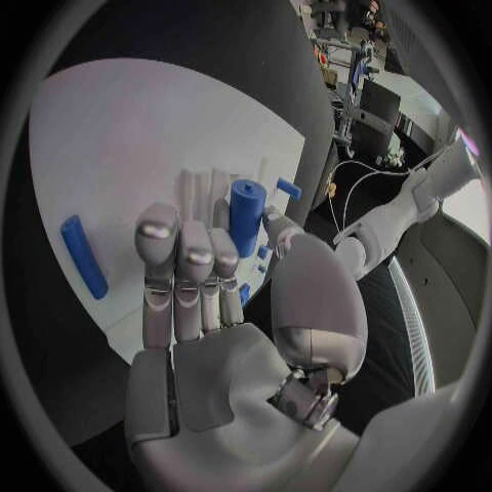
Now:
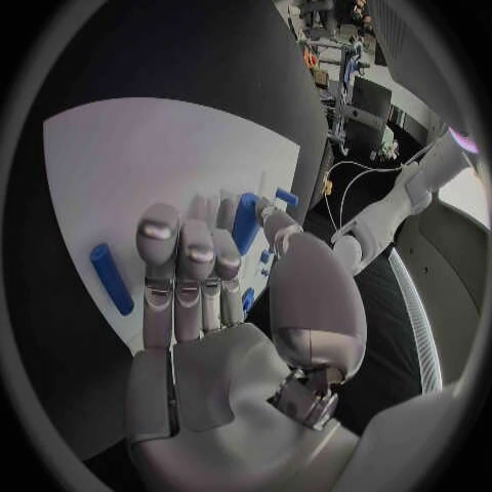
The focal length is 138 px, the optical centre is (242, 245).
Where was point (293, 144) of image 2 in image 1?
[298, 134]
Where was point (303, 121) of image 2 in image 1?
[310, 112]
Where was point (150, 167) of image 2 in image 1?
[131, 134]
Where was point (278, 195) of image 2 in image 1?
[279, 186]
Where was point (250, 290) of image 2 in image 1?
[246, 286]
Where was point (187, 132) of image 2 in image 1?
[175, 99]
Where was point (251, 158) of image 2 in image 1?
[250, 139]
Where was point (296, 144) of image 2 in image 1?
[301, 134]
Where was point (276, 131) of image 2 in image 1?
[279, 116]
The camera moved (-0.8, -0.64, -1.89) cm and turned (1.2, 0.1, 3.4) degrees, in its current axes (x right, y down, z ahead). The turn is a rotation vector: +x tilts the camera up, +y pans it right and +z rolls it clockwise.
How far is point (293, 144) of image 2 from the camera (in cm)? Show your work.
Same point in image 1: (298, 134)
Lens distortion: too large to triangulate
Depth ≈ 24.4 cm
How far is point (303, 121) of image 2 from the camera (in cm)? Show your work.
Same point in image 1: (310, 112)
Lens distortion: too large to triangulate
Depth ≈ 24.8 cm
